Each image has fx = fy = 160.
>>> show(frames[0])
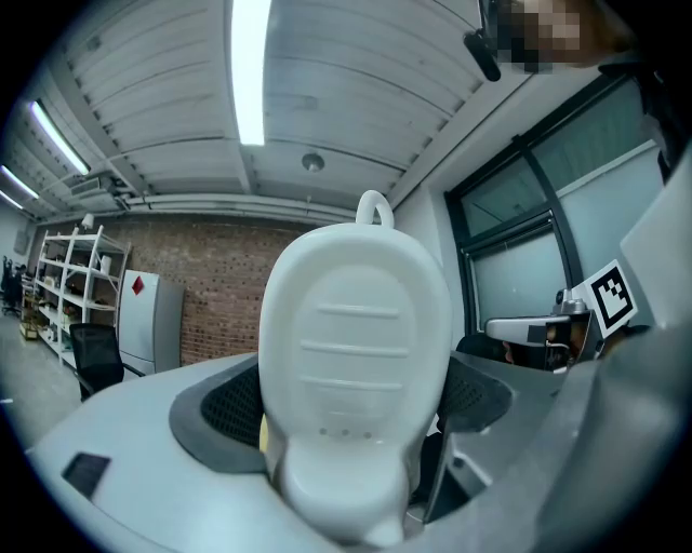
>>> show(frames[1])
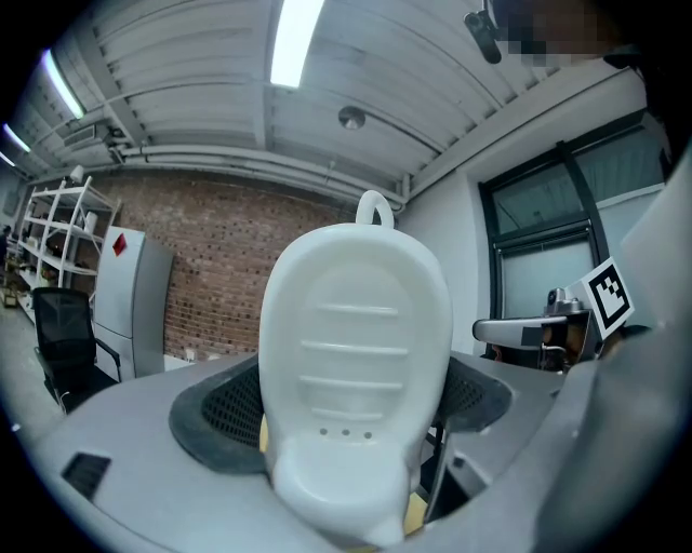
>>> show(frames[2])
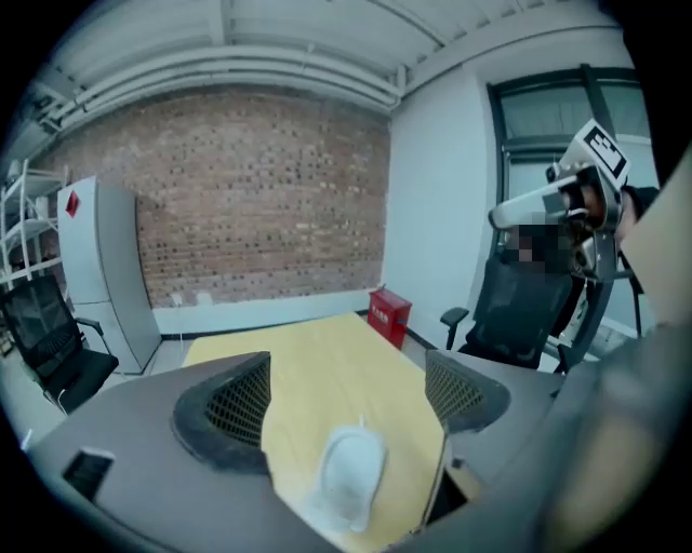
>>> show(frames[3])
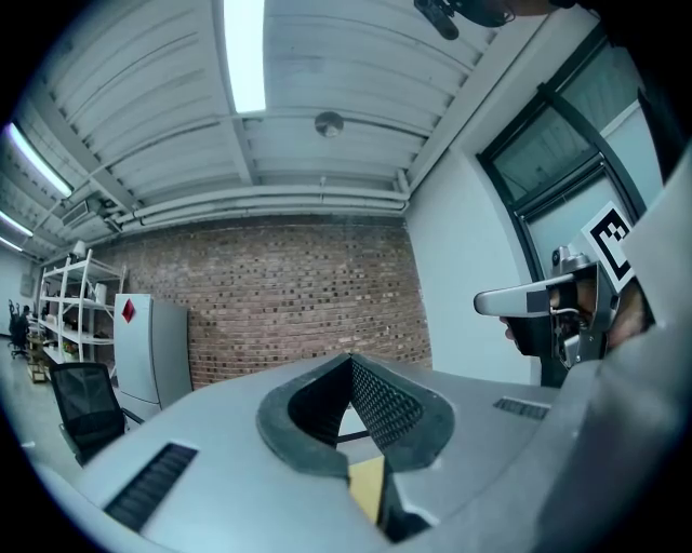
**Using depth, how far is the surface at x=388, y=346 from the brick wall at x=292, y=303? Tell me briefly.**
About 1.06 metres.

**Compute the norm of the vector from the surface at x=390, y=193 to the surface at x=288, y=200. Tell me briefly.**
About 1.05 metres.

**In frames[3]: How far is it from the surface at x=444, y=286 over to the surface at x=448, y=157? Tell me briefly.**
Around 1.28 metres, point to point.

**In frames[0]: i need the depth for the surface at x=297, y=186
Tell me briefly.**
The depth is 1.90 metres.

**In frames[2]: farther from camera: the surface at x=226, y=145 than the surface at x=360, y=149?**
No

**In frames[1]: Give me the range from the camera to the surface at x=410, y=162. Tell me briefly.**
It's roughly 1.57 metres from the lens.

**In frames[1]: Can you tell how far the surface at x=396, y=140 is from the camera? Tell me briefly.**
Looks like 1.33 metres.

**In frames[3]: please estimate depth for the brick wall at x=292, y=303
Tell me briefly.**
Looks like 1.50 metres.

